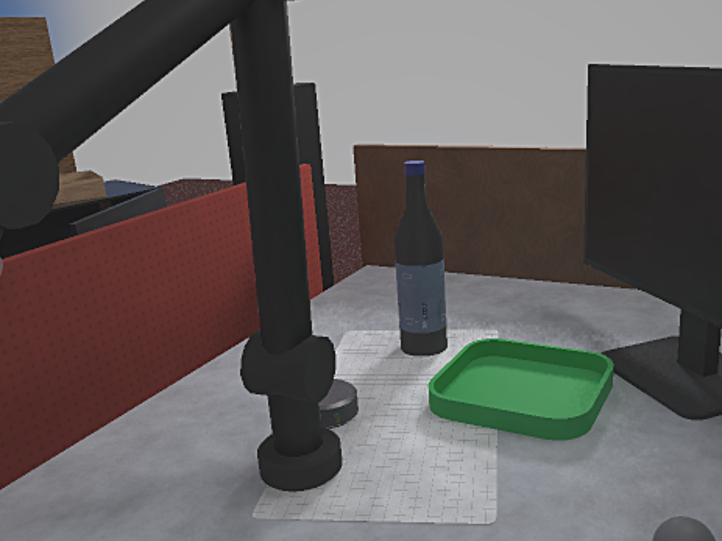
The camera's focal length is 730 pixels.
From the camera's point of view, which is nearer: the bottle @ (420, 272) or pixel (258, 184)?
=> Pixel (258, 184), by the look of it.
From the camera's point of view, which is nearer: the tray @ (523, 387) or pixel (242, 479)?
=> Pixel (242, 479), by the look of it.
From the camera's point of view, which is nearer: pixel (468, 346) or pixel (506, 427)?
=> Pixel (506, 427), by the look of it.
